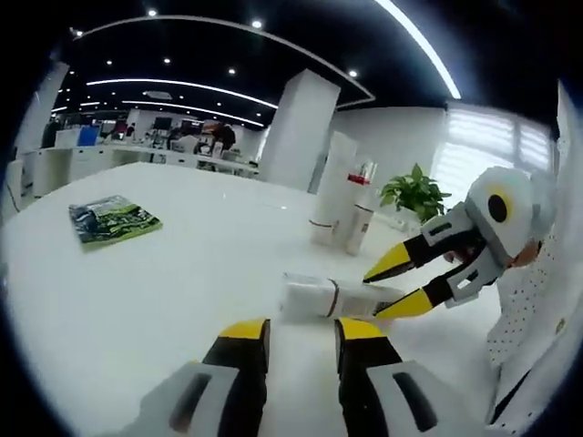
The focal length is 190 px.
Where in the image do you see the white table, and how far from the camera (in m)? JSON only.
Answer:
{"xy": [182, 291], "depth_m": 0.119}

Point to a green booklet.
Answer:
(113,220)

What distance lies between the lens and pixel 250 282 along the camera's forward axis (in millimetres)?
165

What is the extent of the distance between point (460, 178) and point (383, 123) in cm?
149.7

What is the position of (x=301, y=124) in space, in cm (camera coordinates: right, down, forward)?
(1.6, -151.5, 247.2)

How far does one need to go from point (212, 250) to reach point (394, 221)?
928 mm

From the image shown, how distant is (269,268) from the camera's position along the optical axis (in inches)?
7.90

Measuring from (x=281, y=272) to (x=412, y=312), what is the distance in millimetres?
135

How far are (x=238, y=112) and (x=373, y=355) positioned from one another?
563.6 cm

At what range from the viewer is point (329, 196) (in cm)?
30.2

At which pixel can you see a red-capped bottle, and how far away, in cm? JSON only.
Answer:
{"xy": [362, 214], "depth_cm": 30.0}

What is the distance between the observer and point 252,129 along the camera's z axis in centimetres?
460.4

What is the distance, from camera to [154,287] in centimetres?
10.9

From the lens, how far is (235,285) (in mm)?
153

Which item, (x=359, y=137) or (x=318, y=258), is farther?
(x=359, y=137)

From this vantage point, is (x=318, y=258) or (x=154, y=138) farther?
(x=154, y=138)

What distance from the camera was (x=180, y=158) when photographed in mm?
1789

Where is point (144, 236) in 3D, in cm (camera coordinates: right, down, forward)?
(-17.2, 0.7, 16.2)

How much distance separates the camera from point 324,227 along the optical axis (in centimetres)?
31.6

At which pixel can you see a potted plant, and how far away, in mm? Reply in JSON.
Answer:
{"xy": [415, 193], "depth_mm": 846}

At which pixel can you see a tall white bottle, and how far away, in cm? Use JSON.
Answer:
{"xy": [332, 189], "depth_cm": 30.0}

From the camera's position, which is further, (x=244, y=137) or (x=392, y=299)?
(x=244, y=137)
